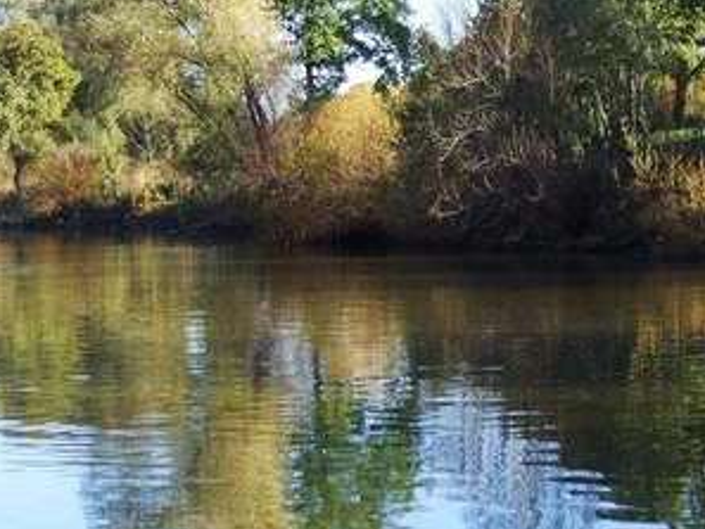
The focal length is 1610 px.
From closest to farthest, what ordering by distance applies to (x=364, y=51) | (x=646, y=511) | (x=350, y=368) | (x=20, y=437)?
(x=646, y=511)
(x=20, y=437)
(x=350, y=368)
(x=364, y=51)

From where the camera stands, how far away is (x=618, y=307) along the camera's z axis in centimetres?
3127

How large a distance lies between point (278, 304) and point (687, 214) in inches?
580

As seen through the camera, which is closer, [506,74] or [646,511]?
[646,511]

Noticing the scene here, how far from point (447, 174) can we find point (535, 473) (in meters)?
35.9

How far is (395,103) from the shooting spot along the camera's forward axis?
5663 cm

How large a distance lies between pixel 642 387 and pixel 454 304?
1288 centimetres

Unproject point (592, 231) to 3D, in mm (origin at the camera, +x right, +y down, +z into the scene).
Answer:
(7333, -1010, 48993)

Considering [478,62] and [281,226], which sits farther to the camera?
[281,226]

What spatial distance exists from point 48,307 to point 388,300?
24.3ft

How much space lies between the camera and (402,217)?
5425 centimetres

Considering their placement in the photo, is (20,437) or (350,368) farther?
(350,368)

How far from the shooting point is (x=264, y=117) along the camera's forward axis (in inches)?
2669

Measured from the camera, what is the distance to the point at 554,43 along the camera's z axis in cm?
4835

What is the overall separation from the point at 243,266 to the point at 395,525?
116ft

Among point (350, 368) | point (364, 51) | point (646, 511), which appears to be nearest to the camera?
point (646, 511)

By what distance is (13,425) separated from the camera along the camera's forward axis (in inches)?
756

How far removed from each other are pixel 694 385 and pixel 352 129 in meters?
39.0

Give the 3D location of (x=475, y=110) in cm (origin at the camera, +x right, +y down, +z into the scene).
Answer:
(377, -472, 4906)

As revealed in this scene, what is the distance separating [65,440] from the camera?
18.0 meters

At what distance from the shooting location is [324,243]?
196 ft

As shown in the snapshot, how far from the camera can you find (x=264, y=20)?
66.6 m

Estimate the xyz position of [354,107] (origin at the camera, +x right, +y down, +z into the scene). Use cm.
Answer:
(9, -587, 6036)
